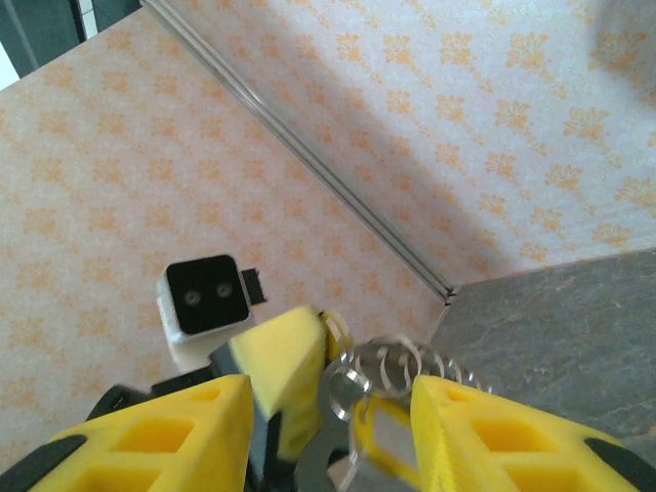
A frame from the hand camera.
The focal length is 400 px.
**Question:** I want to know how far the small key at (381,442) is from the spot at pixel (62,136).
a. 83 cm b. 122 cm
**Answer:** a.

**Question:** What is the distance between the spot at pixel (208,58) and the spot at pixel (337,410), measured point to point?
a. 88 cm b. 52 cm
**Answer:** a.

**Question:** Which is nearer to the camera, would you say: the spot at pixel (358,335) or the small key at (381,442)?
a. the small key at (381,442) b. the spot at pixel (358,335)
**Answer:** a.

**Question:** Report the point-to-point distance between the spot at pixel (606,156) and the spot at pixel (358,335).
a. 21 cm b. 35 cm c. 57 cm
**Answer:** c.

**Question:** Let me know the depth of the spot at pixel (220,445).
a. 13 cm b. 7 cm
**Answer:** b.

**Question:** For this photo, is the spot at pixel (208,58) or the spot at pixel (337,410) closer to the camera?
a. the spot at pixel (337,410) b. the spot at pixel (208,58)
**Answer:** a.

